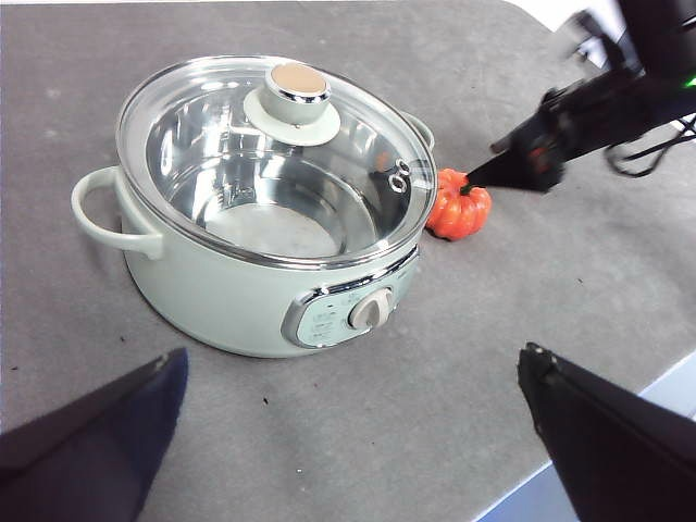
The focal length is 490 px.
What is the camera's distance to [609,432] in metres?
0.095

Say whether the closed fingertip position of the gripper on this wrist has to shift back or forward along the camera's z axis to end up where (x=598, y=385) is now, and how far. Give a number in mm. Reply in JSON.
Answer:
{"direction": "back", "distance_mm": 27}

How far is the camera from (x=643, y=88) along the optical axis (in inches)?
15.94

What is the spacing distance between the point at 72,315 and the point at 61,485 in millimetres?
359

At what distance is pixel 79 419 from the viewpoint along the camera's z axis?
91 millimetres

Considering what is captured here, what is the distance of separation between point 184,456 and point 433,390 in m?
0.207

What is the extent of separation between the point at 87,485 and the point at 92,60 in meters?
0.656

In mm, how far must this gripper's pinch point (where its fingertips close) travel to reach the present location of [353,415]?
285

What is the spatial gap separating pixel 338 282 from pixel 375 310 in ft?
0.147

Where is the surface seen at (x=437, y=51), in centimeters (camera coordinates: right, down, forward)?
(14.4, -37.1, 87.5)

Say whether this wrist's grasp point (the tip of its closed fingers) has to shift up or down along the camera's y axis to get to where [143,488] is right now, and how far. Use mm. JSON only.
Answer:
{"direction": "down", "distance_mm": 23}

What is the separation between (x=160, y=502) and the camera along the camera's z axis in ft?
1.076

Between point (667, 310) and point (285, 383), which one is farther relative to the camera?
point (667, 310)

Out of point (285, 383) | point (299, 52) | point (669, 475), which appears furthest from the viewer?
point (299, 52)

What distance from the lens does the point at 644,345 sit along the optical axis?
0.533m

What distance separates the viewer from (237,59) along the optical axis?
0.432 metres

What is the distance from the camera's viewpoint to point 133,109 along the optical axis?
0.362 metres

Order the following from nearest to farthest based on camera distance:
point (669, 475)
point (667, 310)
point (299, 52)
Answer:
point (669, 475), point (667, 310), point (299, 52)

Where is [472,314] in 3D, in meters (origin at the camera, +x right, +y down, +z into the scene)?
(0.118, 0.054, 0.500)

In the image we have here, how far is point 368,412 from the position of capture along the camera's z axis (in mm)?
404

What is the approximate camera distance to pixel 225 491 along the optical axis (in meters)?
0.342

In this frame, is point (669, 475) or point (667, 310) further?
point (667, 310)

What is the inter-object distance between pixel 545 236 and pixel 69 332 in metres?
0.516

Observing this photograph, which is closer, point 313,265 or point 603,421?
point 603,421

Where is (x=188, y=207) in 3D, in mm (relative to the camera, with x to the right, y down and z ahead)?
(-147, -48, 436)

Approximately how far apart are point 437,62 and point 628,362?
0.574 m

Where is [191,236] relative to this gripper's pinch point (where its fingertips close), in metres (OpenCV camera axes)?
(-0.101, -0.042, 0.173)
